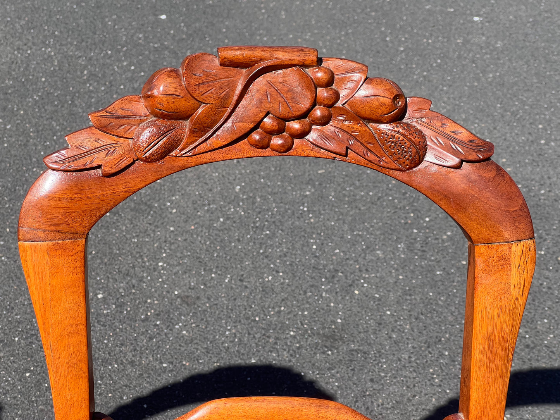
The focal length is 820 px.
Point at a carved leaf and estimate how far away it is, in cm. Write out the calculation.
Position in the image: (262, 102)
Opposite edges: (182, 154), (309, 77)
Size in pixels = √((309 − 182)² + (154 − 77)²) = 149 px
Physical size ≈ 13.0 cm
Depth = focal length × physical size / size in pixels = 820 × 13.0 / 149 = 71.5 cm
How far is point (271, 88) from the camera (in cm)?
71.4
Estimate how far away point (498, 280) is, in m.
0.774
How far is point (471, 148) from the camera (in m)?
0.726
